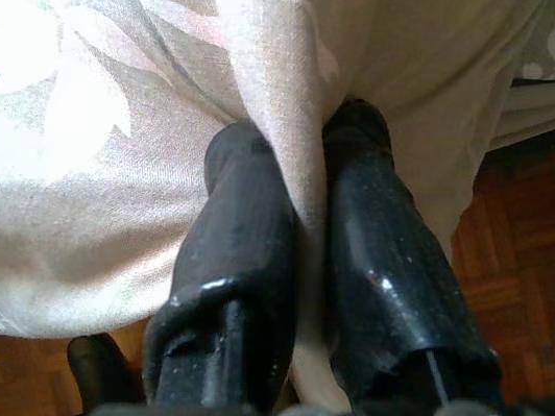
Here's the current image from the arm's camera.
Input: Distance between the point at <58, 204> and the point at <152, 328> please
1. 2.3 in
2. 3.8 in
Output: 1
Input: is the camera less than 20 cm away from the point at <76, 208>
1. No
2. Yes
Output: 2
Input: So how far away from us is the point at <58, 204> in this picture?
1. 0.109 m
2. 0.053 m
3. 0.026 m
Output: 1
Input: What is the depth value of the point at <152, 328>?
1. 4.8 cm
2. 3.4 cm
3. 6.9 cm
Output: 3
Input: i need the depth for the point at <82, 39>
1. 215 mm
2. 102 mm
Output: 2
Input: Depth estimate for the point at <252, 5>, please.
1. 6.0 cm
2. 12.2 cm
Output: 1
